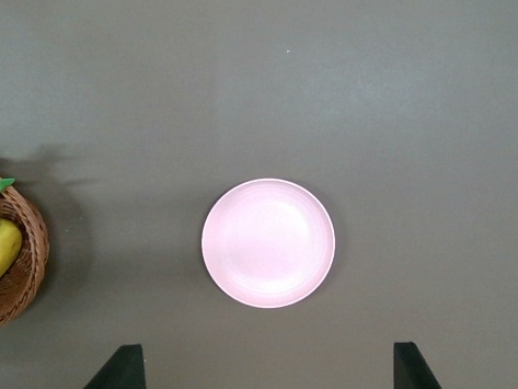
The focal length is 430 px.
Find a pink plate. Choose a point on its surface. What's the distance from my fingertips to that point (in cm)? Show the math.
Where the fingertips would meet: at (269, 351), depth: about 16.4 cm
Pink plate: at (268, 243), depth: about 64.3 cm
Forward = object depth - fingertip depth = 64.3 - 16.4 = 47.9 cm
Right of the fingertips: about -3.2 cm
Down from the fingertips: about 1.1 cm
Distance = sqrt(forward^2 + right^2 + down^2) = sqrt(47.9^2 + (-3.2)^2 + 1.1^2) = 48.0 cm
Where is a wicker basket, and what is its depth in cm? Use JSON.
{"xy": [13, 293], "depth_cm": 61.7}
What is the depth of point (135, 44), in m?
0.60
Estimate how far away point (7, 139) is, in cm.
61.5
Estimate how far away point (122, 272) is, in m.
0.65
